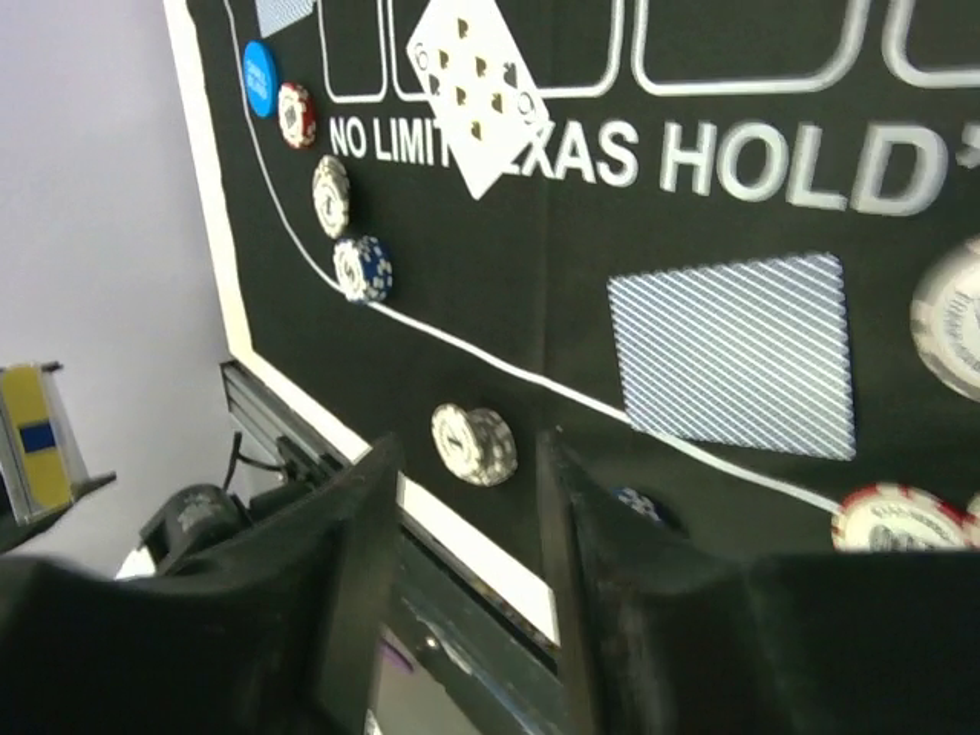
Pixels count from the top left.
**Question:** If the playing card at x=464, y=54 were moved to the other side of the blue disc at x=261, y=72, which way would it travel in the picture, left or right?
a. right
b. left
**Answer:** b

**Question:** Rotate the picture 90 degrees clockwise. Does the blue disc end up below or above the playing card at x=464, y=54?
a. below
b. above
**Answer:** b

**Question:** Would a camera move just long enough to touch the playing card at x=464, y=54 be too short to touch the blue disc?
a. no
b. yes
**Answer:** b

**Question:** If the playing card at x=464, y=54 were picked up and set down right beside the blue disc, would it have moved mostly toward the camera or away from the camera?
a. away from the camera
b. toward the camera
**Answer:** a

